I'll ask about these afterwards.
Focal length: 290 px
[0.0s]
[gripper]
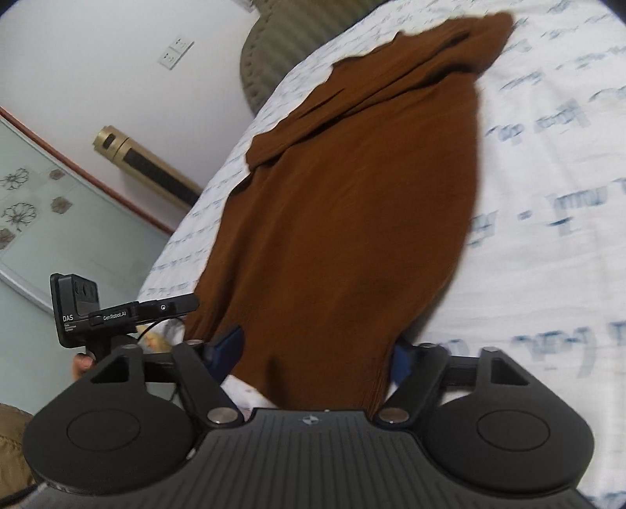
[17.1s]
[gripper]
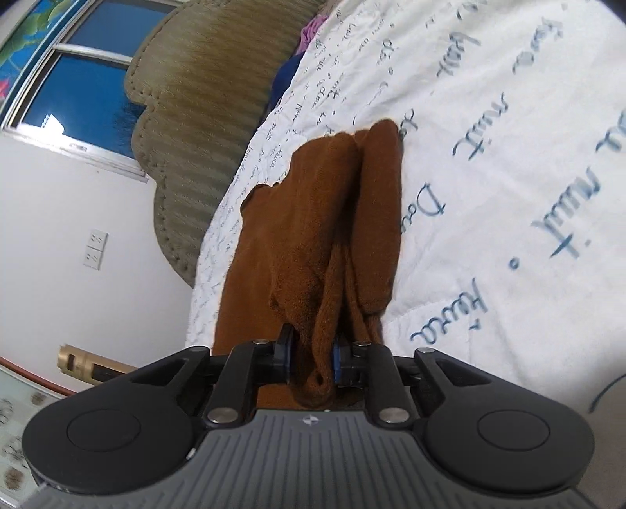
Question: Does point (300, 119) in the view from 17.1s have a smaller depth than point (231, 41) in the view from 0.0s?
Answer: yes

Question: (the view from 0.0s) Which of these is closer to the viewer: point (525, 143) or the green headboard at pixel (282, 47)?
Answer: point (525, 143)

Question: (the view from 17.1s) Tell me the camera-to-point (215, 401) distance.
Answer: 6.2 centimeters

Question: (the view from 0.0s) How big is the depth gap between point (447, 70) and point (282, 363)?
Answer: 4.3 centimeters

